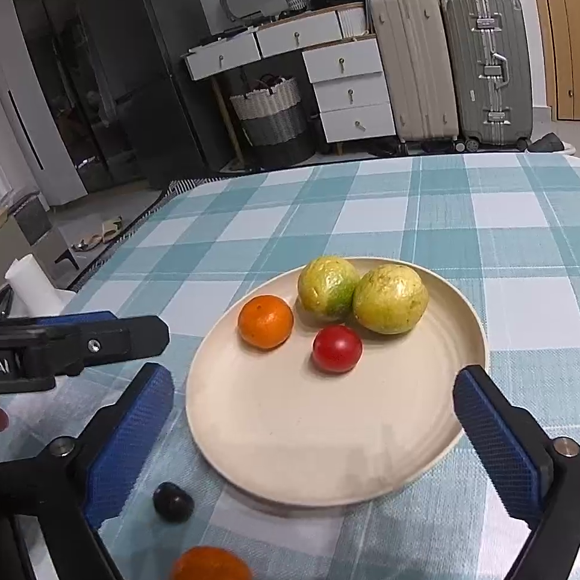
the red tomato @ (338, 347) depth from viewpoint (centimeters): 23
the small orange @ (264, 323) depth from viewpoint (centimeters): 26
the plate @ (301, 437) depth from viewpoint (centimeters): 21
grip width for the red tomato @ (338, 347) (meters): 0.03
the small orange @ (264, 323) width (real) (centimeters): 4
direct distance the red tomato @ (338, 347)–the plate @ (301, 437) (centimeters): 6
